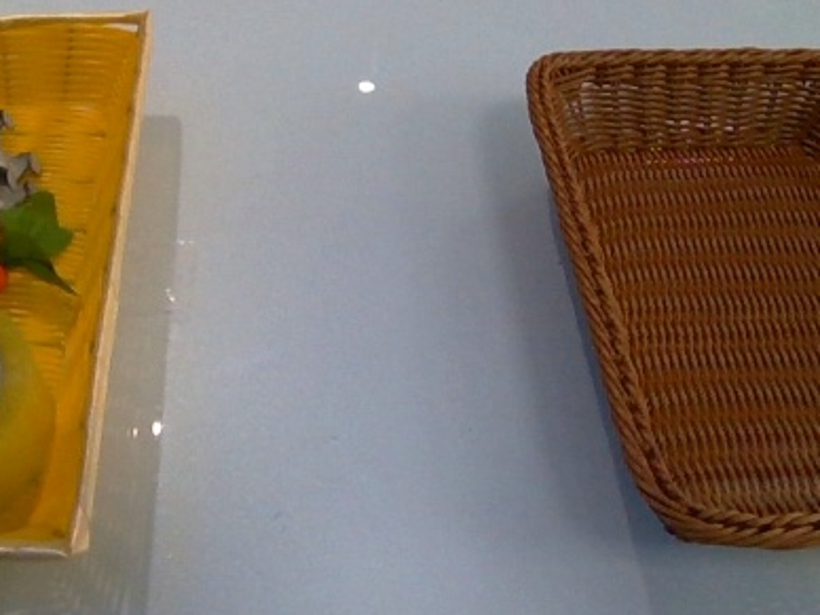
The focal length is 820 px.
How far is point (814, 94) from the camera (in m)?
0.58
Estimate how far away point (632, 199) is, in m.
0.55
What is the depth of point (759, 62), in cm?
56.7
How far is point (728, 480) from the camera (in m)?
0.42
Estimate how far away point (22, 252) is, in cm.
48.9
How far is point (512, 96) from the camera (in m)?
0.56
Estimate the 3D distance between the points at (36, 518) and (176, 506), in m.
0.08
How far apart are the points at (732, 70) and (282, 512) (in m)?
0.43
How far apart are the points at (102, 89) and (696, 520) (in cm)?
47.3
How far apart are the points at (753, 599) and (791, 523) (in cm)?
7.8
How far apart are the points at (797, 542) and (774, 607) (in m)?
0.08
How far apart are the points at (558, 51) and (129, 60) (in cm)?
29.6
